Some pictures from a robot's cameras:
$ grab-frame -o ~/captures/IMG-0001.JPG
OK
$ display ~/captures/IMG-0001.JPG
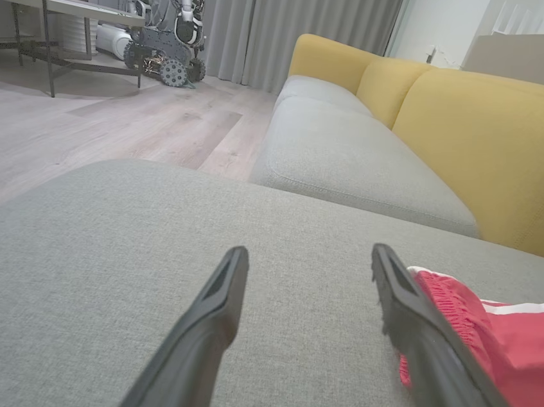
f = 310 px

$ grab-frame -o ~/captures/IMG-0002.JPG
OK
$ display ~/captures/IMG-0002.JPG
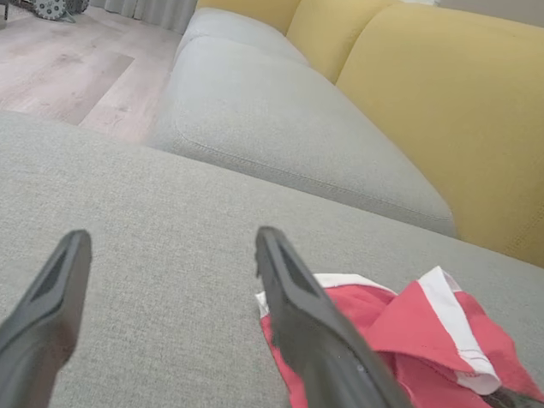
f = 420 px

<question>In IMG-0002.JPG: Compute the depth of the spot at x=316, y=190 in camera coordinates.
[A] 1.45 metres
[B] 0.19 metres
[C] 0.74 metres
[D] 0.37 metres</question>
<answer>[C] 0.74 metres</answer>
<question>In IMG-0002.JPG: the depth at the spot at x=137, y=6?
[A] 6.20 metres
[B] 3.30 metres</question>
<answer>[B] 3.30 metres</answer>
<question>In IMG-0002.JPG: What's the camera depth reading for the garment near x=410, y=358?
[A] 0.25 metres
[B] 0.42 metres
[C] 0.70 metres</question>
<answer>[A] 0.25 metres</answer>
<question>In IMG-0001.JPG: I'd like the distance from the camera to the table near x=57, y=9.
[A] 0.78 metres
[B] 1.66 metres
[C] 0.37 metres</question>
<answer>[B] 1.66 metres</answer>
